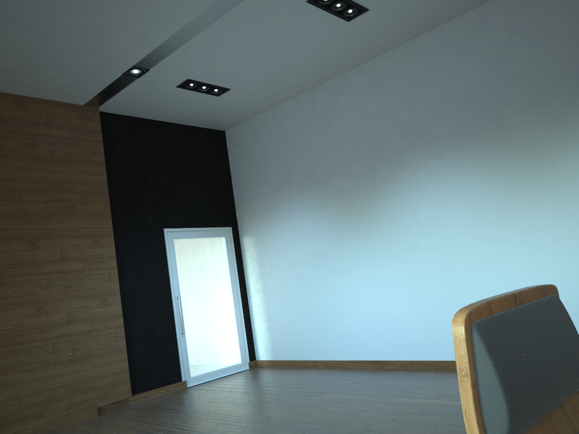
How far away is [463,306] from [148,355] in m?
3.87

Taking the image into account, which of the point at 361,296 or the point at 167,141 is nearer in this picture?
the point at 361,296

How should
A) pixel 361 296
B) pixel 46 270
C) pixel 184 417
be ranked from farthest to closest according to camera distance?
pixel 361 296 > pixel 46 270 > pixel 184 417

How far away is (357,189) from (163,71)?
2663 mm

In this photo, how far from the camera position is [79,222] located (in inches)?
232

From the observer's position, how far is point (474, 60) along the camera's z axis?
520cm

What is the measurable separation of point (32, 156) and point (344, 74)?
3.83 metres

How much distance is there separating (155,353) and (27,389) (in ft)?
5.24

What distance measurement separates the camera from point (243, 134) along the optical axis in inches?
301

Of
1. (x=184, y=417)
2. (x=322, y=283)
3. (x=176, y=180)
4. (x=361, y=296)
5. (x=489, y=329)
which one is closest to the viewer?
(x=489, y=329)

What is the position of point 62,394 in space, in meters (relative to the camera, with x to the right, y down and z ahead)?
(-2.48, 1.68, 5.46)

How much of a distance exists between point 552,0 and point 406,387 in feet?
12.9

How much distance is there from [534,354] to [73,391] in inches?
225

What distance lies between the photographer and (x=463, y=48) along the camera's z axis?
5268 mm

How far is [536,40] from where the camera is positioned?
478 centimetres

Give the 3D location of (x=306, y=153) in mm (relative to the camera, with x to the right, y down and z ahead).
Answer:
(234, -1178, 6801)

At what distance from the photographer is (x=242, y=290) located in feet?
25.2

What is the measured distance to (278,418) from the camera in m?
4.51

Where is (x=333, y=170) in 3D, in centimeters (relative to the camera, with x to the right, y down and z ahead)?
(57, -91, 650)

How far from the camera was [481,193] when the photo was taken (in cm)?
519

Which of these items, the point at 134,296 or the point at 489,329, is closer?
the point at 489,329

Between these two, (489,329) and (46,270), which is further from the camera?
(46,270)

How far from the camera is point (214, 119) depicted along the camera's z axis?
24.1ft
